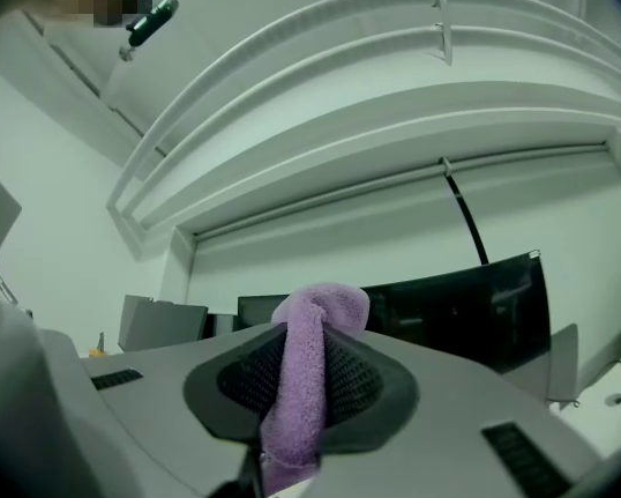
### From this vantage point, how far off is the cloth near x=307, y=378?
Options: 0.15 metres | 0.25 metres | 0.09 metres | 0.05 metres
0.09 metres

### Depth to the surface at x=376, y=91, please.
Options: 0.65 metres | 0.30 metres
0.65 metres

### Find the distance between the surface at x=236, y=132 and the camera.
Options: 0.98 metres | 2.14 metres
0.98 metres

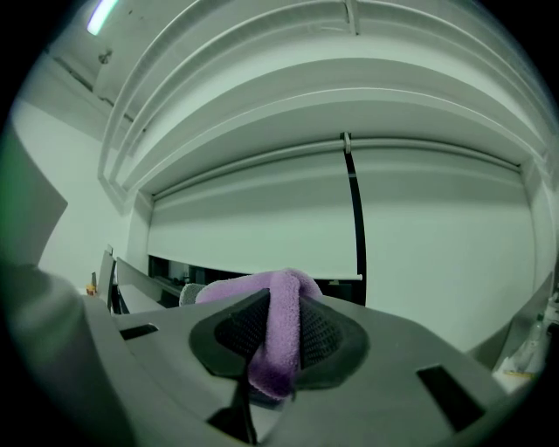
### From this vantage point, how far off is the cloth near x=281, y=327?
Options: 0.24 metres | 0.05 metres | 0.14 metres | 0.09 metres
0.09 metres

### Depth to the surface at x=234, y=134, please.
Options: 0.55 metres | 1.13 metres | 0.79 metres
0.55 metres

### Find the distance between the surface at x=339, y=187 and the camera.
Options: 0.54 metres | 0.27 metres | 1.09 metres
0.54 metres

